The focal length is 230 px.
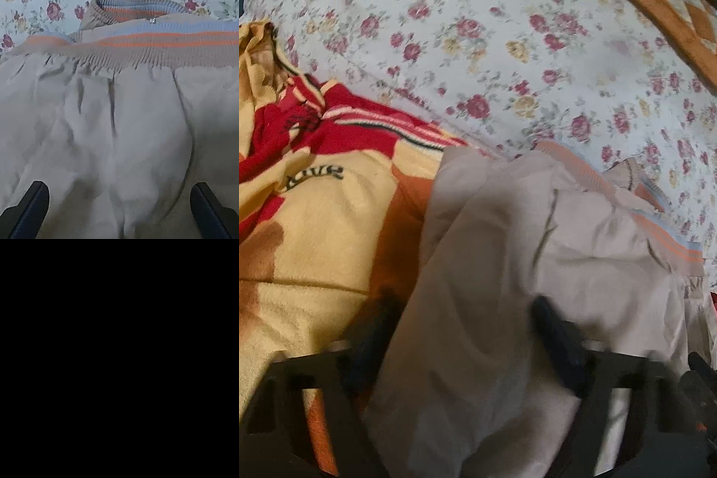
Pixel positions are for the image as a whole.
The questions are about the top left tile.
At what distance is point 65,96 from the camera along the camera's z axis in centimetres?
17.6

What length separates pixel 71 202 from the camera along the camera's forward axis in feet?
0.39

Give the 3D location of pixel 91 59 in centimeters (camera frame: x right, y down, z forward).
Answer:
(-2.5, -5.4, 20.3)

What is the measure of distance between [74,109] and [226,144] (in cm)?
10.7

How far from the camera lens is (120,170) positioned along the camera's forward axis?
0.432 ft

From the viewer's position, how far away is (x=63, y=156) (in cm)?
14.2

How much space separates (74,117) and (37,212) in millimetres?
81

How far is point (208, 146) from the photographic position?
0.435 feet

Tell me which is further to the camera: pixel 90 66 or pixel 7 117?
pixel 90 66

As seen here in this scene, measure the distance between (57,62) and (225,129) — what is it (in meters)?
0.15

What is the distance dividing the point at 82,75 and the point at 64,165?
85mm

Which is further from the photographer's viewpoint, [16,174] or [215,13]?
[215,13]

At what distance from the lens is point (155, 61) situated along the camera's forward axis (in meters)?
0.19

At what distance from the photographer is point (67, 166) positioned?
0.450ft

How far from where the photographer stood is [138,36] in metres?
0.21

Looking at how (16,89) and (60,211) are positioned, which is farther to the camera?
(16,89)

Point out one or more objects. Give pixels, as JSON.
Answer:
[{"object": "beige jacket", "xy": [132, 151]}]

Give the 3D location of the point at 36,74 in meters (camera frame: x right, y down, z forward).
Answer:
(-0.074, -0.041, 0.195)
